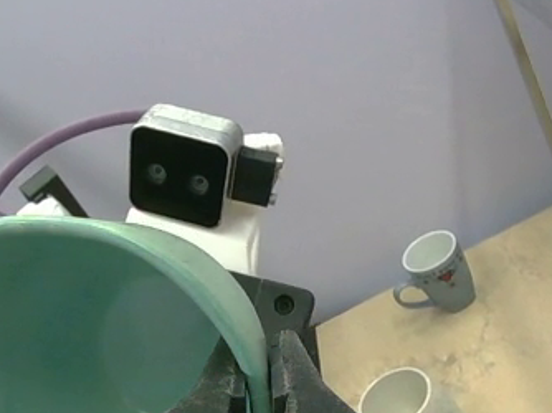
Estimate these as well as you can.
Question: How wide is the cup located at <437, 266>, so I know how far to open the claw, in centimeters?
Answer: 7.9 centimeters

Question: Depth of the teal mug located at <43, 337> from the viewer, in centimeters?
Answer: 16.2 centimeters

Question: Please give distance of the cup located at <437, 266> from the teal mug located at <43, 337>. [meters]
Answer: 0.641 meters

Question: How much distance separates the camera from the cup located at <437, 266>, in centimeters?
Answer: 75.1 centimeters

